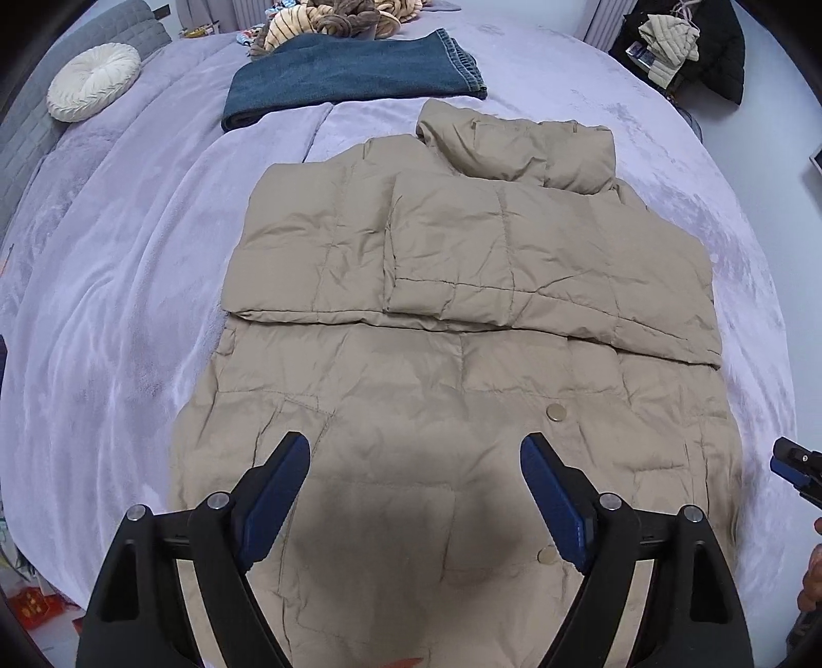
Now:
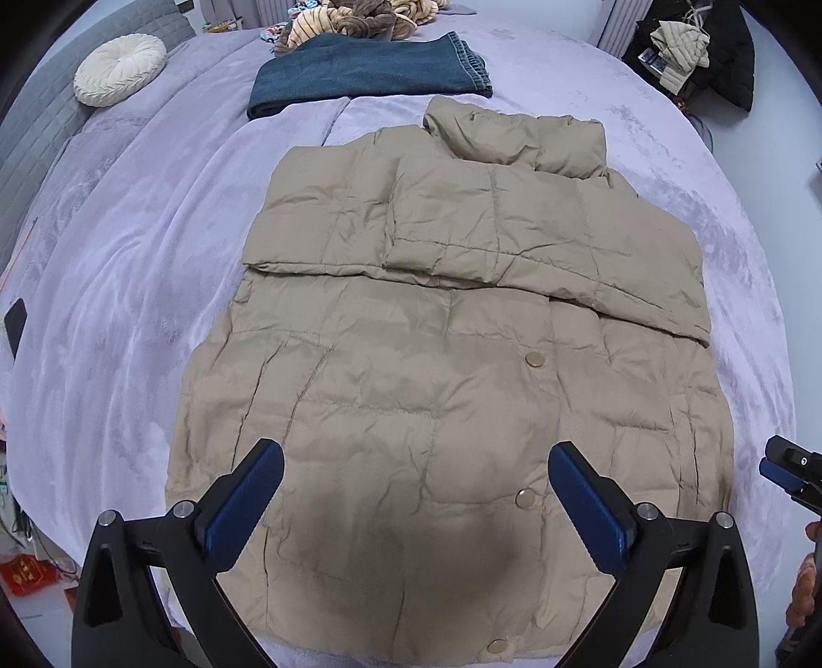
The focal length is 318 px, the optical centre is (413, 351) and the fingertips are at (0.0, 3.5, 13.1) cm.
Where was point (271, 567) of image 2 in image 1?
[292, 634]
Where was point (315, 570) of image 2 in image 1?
[338, 636]
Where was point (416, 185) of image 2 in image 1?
[416, 210]
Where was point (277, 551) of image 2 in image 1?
[296, 620]
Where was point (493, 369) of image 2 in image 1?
[515, 430]
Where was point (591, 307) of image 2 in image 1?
[609, 343]
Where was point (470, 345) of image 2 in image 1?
[489, 404]
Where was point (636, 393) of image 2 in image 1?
[654, 434]
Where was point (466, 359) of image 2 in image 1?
[486, 423]
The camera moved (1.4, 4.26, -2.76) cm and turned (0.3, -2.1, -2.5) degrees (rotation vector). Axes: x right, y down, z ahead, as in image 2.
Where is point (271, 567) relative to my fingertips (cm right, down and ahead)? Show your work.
In image 1: (292, 634)
Lens distortion: too large to triangulate
Estimated depth ≈ 17.8 cm
Right of the camera ≈ -10.5 cm
Down from the camera ≈ 16.0 cm
From the fingertips = (right, down, depth) - fingertips = (-10.5, 16.0, 17.8) - (0.0, 3.5, 13.1) = (-10.5, 12.5, 4.7) cm
Is that point where the fingertips would close? no
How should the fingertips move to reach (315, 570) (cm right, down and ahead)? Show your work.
In image 1: (338, 636)
Lens distortion: too large to triangulate
Estimated depth ≈ 17.8 cm
Right of the camera ≈ -6.9 cm
Down from the camera ≈ 15.5 cm
From the fingertips = (right, down, depth) - fingertips = (-6.9, 15.5, 17.8) - (0.0, 3.5, 13.1) = (-6.9, 12.0, 4.7) cm
Is that point where the fingertips would close? no
